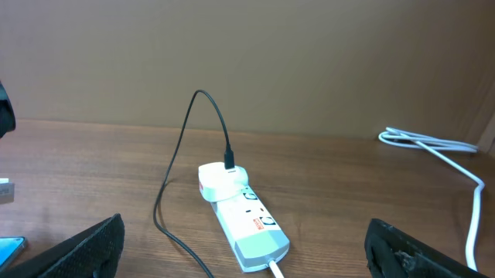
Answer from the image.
Aiming the end effector at the phone requires, in the camera image, a move down.
The lateral correction needed for the phone is to the left.
Ignoring sideways offset, the phone is ahead of the fingertips along the gripper's pointing direction by 14.3cm.
